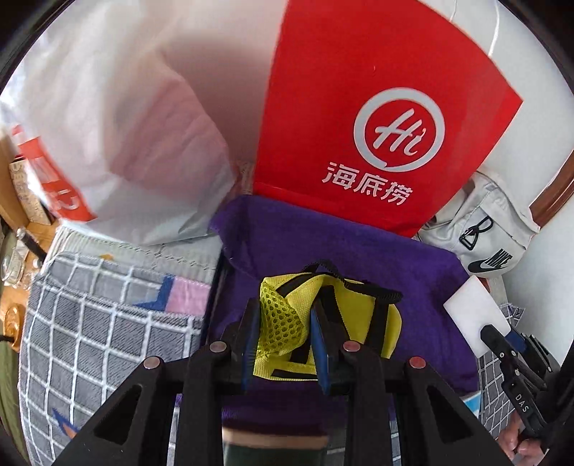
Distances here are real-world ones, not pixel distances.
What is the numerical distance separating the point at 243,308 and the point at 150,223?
114 mm

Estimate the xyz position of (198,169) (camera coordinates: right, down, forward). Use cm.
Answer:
(-7.1, -6.7, 16.8)

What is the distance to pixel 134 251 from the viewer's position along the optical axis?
20.0 centimetres

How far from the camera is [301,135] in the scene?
0.544 feet

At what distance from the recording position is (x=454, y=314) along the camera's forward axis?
18.0 centimetres

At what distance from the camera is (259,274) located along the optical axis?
0.219 metres

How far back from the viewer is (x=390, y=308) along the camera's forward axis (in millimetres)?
135

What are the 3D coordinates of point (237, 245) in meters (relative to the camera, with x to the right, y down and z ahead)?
(-0.044, -0.003, 0.208)

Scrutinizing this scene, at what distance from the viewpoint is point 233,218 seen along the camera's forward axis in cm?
20.7

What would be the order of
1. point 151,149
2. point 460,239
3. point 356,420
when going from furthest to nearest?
point 460,239
point 151,149
point 356,420

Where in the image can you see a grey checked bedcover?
(93, 336)

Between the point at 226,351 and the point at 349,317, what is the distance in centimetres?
8.1

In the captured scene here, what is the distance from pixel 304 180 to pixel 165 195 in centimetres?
12.9

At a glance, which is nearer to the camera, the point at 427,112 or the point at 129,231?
the point at 427,112

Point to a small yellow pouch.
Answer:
(344, 315)

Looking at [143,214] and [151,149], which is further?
[143,214]

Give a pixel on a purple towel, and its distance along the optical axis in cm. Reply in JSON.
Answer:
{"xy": [323, 237], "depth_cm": 24.7}

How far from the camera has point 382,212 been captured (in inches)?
9.09

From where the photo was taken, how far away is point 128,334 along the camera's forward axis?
0.161 meters

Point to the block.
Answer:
(473, 315)

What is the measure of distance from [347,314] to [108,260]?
23.9 centimetres
